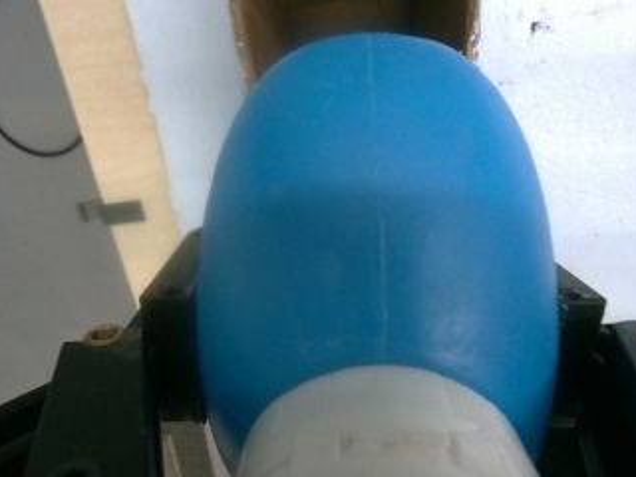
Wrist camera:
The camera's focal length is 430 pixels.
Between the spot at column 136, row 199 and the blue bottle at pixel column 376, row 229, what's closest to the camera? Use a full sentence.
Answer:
From the camera's viewpoint, the closer of the spot at column 136, row 199 and the blue bottle at pixel column 376, row 229 is the blue bottle at pixel column 376, row 229.
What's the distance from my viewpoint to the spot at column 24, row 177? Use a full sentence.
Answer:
The spot at column 24, row 177 appears at a camera distance of 1104 millimeters.
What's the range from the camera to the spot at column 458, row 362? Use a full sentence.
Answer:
The distance from the camera to the spot at column 458, row 362 is 64 millimeters.
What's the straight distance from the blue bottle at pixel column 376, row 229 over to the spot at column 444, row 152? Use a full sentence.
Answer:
The 3D distance between the blue bottle at pixel column 376, row 229 and the spot at column 444, row 152 comes to 18 millimeters.
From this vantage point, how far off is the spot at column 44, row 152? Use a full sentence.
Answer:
Measured from the camera, the spot at column 44, row 152 is 1076 millimeters away.
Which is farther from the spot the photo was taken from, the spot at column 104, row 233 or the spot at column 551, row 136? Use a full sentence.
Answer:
In this photo, of the spot at column 104, row 233 and the spot at column 551, row 136, the more distant one is the spot at column 104, row 233.
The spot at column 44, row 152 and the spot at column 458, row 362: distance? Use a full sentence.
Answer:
As the crow flies, the spot at column 44, row 152 to the spot at column 458, row 362 is 1264 millimeters.
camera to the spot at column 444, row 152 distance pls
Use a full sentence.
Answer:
As far as I can tell, the spot at column 444, row 152 is 71 millimeters from the camera.
